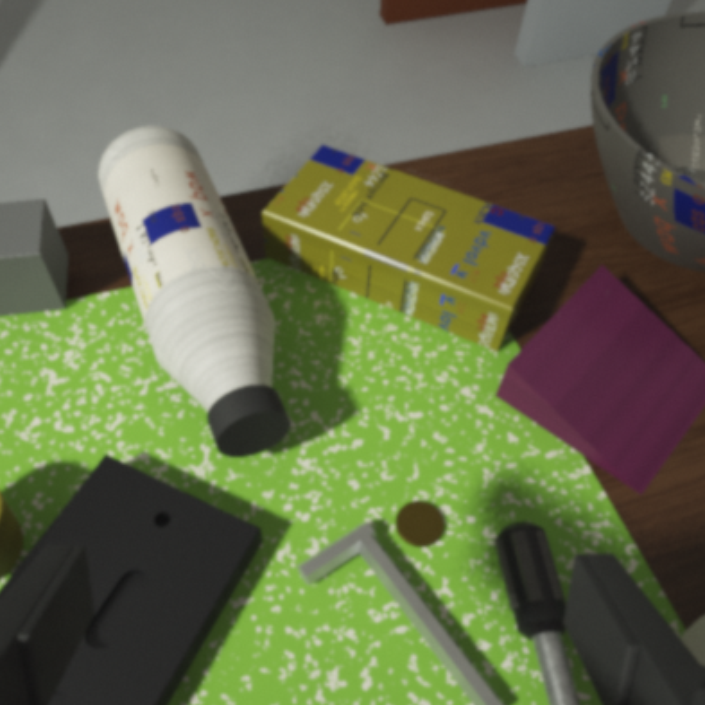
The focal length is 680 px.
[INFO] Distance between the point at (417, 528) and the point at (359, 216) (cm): 15.2 cm
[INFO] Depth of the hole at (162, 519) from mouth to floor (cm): 0.6 cm
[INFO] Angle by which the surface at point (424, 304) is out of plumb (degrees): 0 degrees
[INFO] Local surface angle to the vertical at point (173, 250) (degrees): 76 degrees
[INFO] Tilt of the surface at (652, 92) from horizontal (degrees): 60 degrees
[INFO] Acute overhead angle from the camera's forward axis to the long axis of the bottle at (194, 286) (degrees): 26 degrees
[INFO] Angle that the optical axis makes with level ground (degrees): 52 degrees
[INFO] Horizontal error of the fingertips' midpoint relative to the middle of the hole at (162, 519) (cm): 8.7 cm
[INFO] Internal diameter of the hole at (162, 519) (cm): 0.6 cm
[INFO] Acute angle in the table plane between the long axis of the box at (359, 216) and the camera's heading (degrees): 66 degrees
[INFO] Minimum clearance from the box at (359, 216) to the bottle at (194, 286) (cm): 1.6 cm
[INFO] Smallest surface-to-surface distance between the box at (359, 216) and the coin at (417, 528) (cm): 8.8 cm
